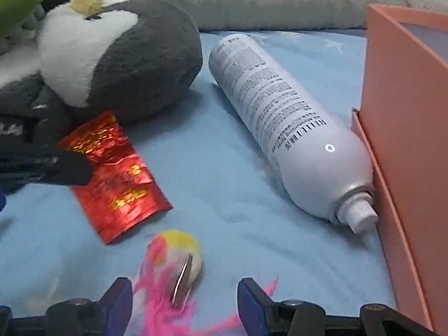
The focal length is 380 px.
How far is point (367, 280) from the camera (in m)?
0.194
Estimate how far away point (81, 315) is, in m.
0.089
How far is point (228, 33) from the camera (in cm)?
48.9
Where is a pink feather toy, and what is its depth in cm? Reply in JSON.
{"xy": [179, 264], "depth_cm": 20.2}
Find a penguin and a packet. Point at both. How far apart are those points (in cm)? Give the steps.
Penguin: at (123, 61), depth ≈ 27.8 cm
Packet: at (118, 183), depth ≈ 26.8 cm
Offset across the image ≈ 9.5 cm
Depth offset = 27.8 − 26.8 = 1.0 cm
Straight-line distance = √(offset across the image² + depth offset²) = √(9.5² + 1.0²) = 9.6 cm
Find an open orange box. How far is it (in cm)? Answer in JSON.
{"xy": [446, 147], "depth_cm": 12.8}
